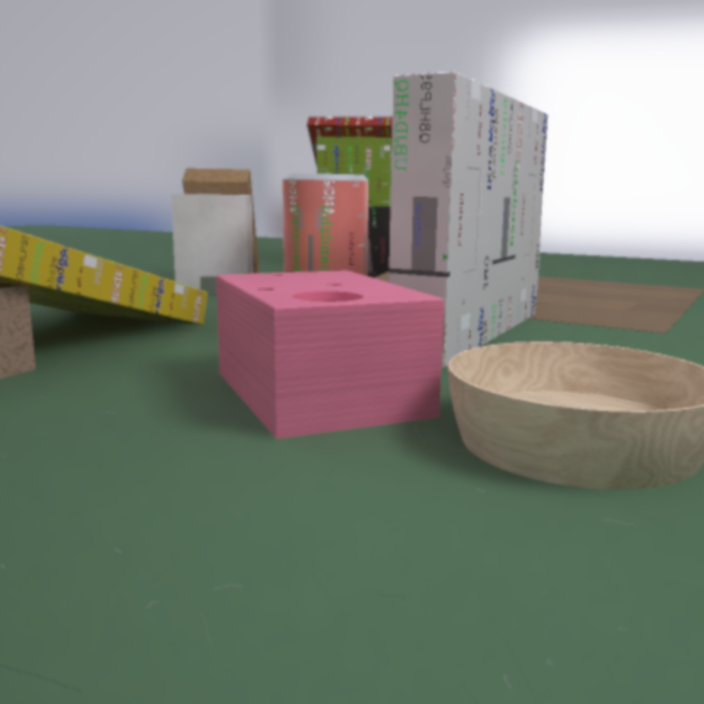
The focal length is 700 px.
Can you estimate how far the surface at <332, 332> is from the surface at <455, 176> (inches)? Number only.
5.6
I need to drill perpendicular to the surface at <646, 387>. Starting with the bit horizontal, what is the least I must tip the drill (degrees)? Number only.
13
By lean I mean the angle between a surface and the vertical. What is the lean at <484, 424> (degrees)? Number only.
13
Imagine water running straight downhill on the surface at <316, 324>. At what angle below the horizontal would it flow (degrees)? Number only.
90
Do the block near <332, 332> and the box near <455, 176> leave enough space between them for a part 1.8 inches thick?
No
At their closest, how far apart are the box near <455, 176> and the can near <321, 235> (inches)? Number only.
4.4
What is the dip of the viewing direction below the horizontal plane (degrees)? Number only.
13
